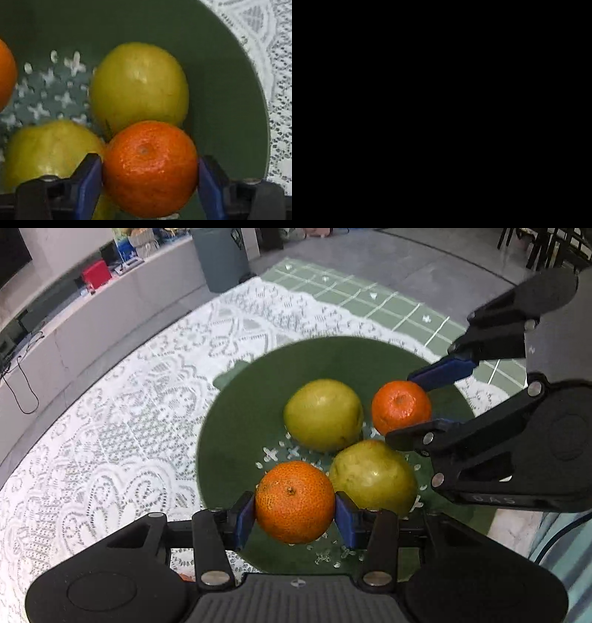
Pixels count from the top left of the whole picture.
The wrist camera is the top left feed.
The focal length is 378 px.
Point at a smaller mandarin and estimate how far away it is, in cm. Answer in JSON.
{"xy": [150, 169], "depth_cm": 13.5}
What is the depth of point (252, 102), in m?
0.196
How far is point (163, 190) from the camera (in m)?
0.134
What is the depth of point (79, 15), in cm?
24.6
